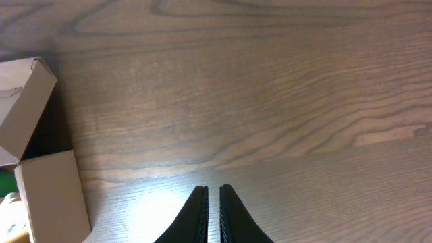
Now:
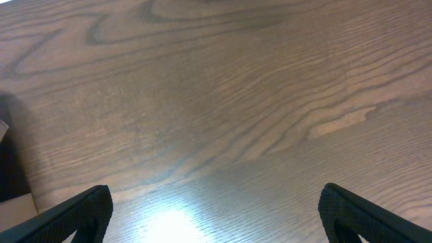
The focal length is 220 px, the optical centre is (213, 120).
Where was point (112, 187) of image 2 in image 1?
[154, 161]
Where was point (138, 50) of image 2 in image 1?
[201, 29]
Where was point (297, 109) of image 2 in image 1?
[348, 115]
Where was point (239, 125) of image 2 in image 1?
[290, 120]
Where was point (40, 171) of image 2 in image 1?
[85, 133]
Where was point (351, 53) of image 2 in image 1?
[412, 68]
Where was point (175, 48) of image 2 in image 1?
[239, 33]
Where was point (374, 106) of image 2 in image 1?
[425, 124]
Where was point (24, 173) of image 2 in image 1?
[69, 133]
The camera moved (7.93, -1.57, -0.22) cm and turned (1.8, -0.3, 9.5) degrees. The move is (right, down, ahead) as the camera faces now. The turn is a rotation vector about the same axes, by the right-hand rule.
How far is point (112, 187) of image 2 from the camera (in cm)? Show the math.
Match in image 1: (154, 161)
Lens distortion: small
With the camera's turn undone = (154, 161) rotated by (-1.8, 0.3, -9.5) degrees = (163, 177)
Disparity in x = 163 − 112 = 51 px
Pixels from centre = 163 − 213 = -50 px
Depth = (focal length × move right − pixels from centre × move ahead) ÷ disparity = (220 × 7.93 − (-50) × (-0.22)) ÷ 51 = (1744.6 − 11) ÷ 51 = 1733.6 ÷ 51 = 34.0 cm
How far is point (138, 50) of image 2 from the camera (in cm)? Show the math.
Match in image 1: (201, 29)
Lens distortion: small
With the camera's turn undone = (201, 29) rotated by (-1.8, 0.3, -9.5) degrees = (188, 40)
Disparity in x = 188 − 138 = 50 px
Pixels from centre = 188 − 213 = -25 px
Depth = (focal length × move right − pixels from centre × move ahead) ÷ disparity = (220 × 7.93 − (-25) × (-0.22)) ÷ 50 = (1744.6 − 5.5) ÷ 50 = 1739.1 ÷ 50 = 34.8 cm
